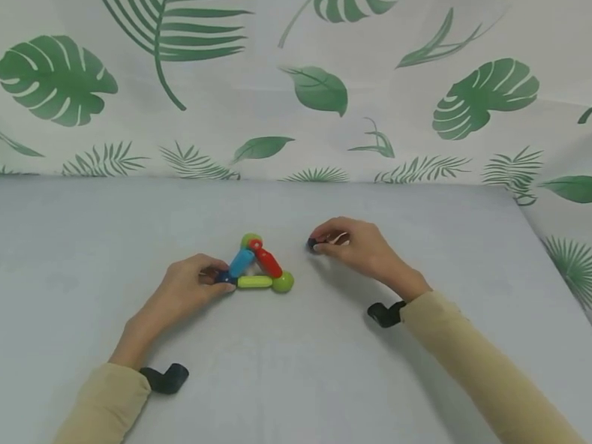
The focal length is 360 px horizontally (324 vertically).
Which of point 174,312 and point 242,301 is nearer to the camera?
point 174,312

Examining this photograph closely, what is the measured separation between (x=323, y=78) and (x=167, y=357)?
45.3 cm

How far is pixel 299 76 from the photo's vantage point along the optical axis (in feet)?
1.50

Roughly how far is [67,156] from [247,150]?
0.30 meters

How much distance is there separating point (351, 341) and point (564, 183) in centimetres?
47.2

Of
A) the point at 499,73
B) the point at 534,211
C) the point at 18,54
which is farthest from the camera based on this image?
the point at 534,211

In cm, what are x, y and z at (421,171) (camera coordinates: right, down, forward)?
(23.0, -10.4, 70.9)

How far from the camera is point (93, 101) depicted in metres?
0.49

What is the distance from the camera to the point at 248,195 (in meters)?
0.68

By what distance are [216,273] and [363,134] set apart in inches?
12.97

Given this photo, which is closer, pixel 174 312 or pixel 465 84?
pixel 174 312

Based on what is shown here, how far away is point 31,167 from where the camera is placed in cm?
56.6

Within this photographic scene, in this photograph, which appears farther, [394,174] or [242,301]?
[394,174]

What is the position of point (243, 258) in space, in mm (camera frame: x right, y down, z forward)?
(-75, 58, 512)

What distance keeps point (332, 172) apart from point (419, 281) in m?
0.29

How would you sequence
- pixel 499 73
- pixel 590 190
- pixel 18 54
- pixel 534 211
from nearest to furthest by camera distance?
1. pixel 18 54
2. pixel 499 73
3. pixel 590 190
4. pixel 534 211

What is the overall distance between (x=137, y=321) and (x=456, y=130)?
54.6 centimetres

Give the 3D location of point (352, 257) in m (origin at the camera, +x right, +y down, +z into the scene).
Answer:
(0.073, 0.052, 0.496)

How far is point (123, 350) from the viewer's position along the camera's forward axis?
39.7cm

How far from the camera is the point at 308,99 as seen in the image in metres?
0.49

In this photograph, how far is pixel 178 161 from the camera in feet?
2.00

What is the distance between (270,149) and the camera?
0.61m

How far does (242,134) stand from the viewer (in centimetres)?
56.2
